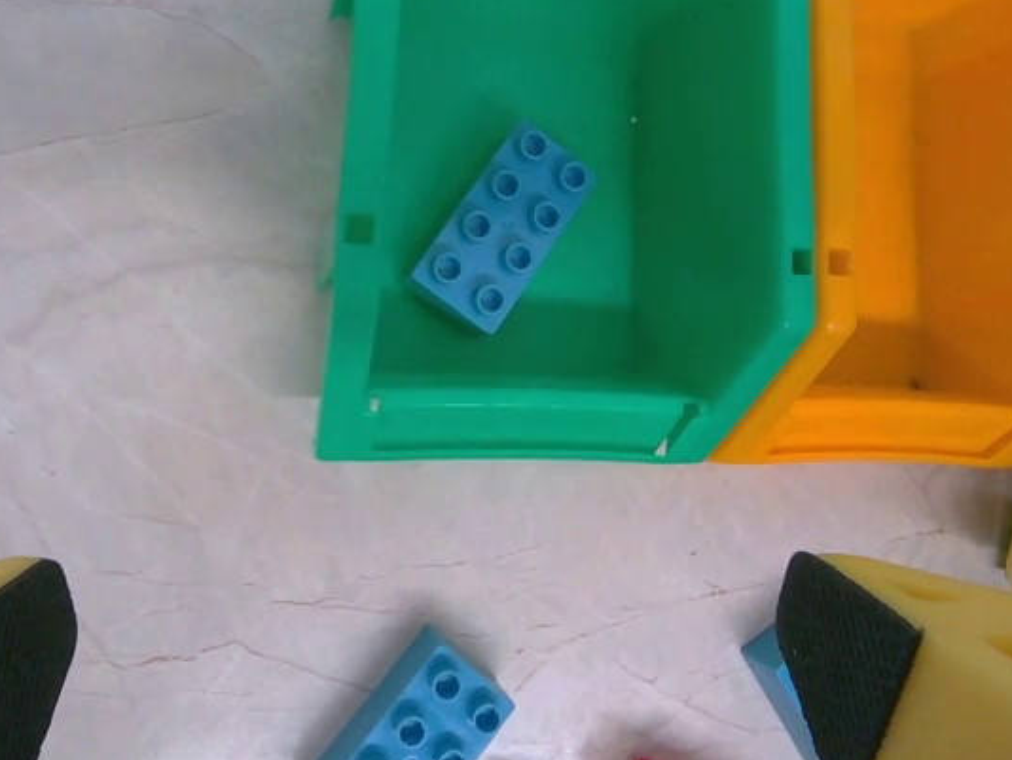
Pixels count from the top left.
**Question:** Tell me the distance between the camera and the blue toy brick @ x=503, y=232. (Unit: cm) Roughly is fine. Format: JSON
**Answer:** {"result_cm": 23}

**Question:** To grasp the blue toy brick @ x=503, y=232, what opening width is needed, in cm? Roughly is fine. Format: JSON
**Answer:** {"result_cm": 3}

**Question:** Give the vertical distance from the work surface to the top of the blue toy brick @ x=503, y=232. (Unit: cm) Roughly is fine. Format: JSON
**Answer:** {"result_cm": 3}

